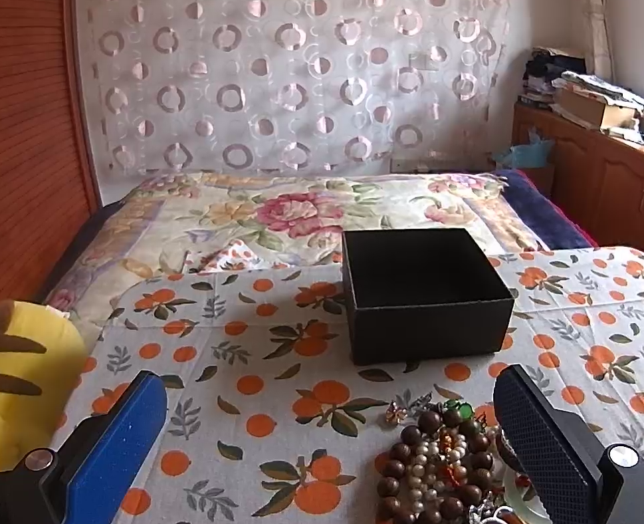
In this photo, of the surface at column 500, row 516 and the surface at column 556, row 486, the more distant one is the surface at column 500, row 516.
The camera is separated from the surface at column 318, row 193 by 4 ft.
Measured from the camera, the surface at column 113, row 177 is 7 ft away.
Judging by eye, the surface at column 280, row 143 is 7 ft from the camera.
From the lens, the surface at column 222, row 164 is about 7 ft away.
The image puts the surface at column 421, row 62 at a depth of 6 ft.
